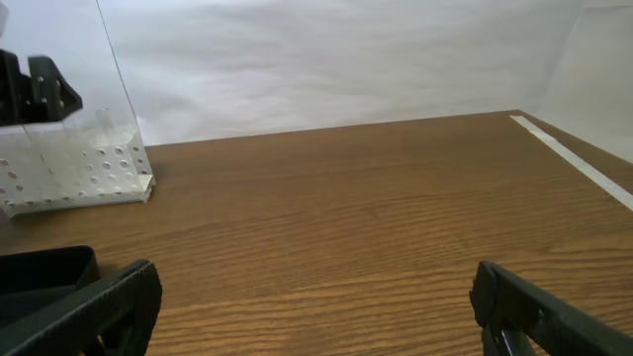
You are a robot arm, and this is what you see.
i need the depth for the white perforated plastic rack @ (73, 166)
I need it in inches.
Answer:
16.1 in.
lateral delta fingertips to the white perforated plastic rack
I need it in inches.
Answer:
13.0 in to the left.
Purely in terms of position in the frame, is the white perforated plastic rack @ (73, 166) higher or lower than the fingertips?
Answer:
Higher.
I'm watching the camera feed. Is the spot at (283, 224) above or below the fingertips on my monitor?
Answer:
Above.
